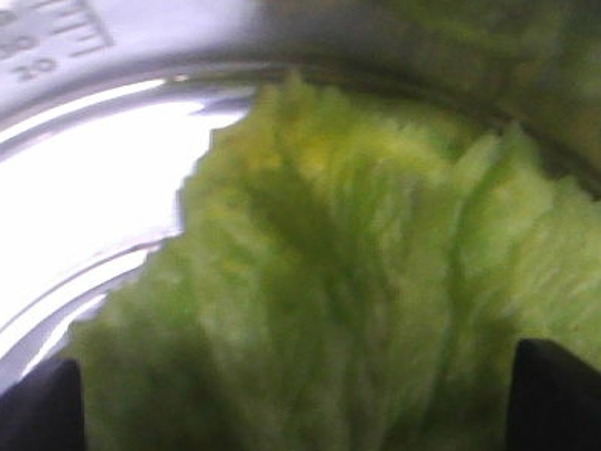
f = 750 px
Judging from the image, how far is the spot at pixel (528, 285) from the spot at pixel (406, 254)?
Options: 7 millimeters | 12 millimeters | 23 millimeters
23 millimeters
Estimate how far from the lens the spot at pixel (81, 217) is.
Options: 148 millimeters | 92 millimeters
148 millimeters
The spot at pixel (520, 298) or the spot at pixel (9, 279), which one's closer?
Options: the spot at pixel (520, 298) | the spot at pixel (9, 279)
the spot at pixel (520, 298)
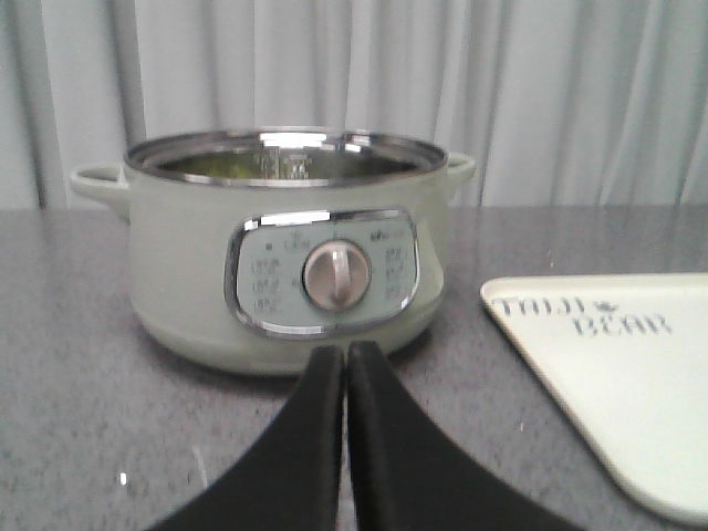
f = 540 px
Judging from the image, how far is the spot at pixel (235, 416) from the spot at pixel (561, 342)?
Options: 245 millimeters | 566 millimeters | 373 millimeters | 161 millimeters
245 millimeters
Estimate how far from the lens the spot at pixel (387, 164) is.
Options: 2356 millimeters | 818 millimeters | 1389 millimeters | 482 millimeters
482 millimeters
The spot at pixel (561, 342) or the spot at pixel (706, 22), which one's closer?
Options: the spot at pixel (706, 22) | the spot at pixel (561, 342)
the spot at pixel (561, 342)
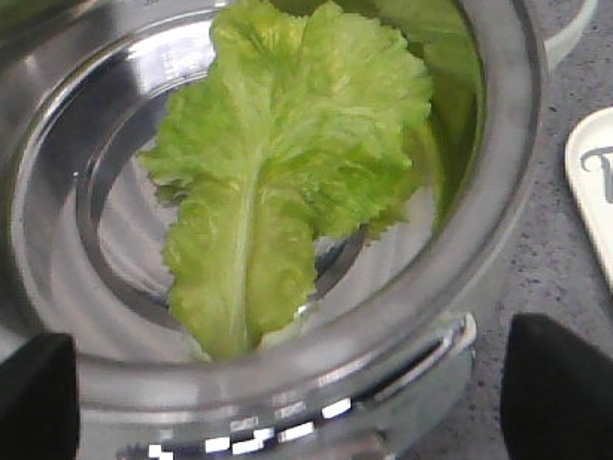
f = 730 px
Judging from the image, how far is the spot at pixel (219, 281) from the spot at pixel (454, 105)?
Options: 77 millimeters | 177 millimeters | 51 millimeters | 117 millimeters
117 millimeters
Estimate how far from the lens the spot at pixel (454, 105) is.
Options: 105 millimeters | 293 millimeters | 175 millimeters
293 millimeters
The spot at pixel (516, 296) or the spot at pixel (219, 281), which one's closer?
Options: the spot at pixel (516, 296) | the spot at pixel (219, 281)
the spot at pixel (219, 281)
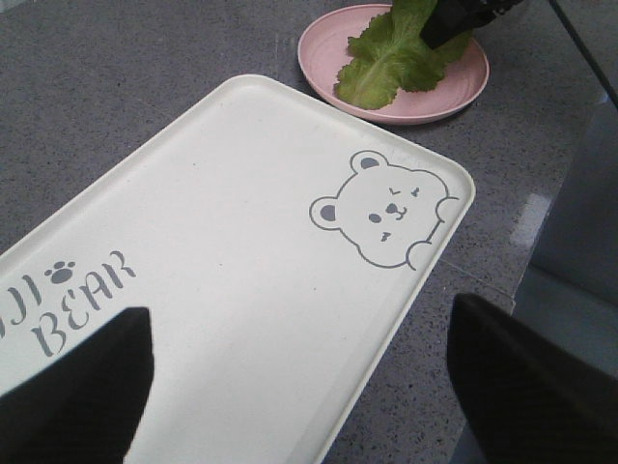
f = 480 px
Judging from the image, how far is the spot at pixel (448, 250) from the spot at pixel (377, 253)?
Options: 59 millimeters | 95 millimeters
59 millimeters
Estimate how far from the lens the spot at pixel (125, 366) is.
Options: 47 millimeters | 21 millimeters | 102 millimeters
102 millimeters
